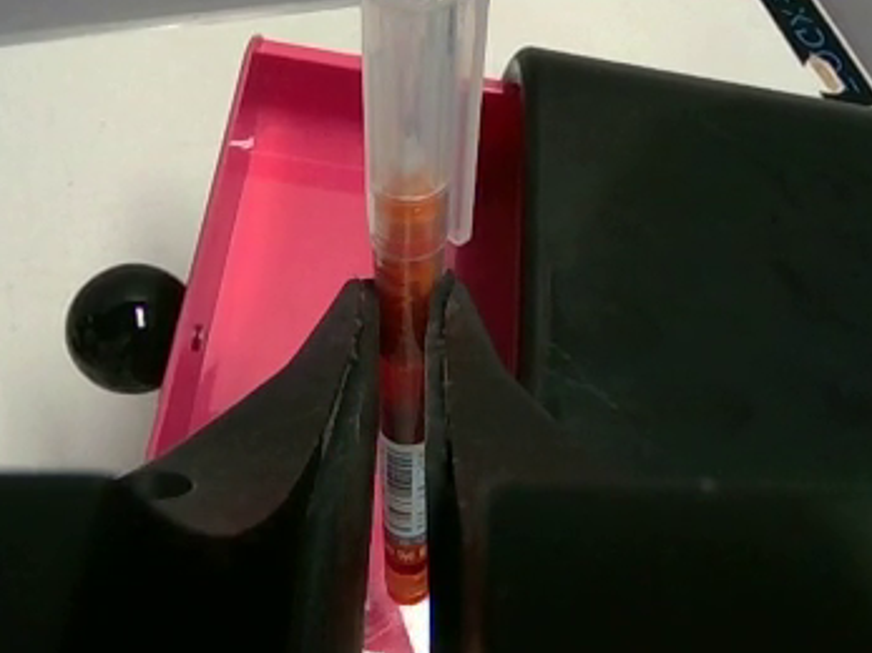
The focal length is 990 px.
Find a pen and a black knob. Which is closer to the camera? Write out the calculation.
Pen: at (425, 13), depth ≈ 12.5 cm
Black knob: at (124, 315), depth ≈ 22.7 cm
Compare the depths: 12.5 < 22.7
Answer: pen
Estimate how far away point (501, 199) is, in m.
0.271
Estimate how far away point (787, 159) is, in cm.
25.5
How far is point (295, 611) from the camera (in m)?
0.065
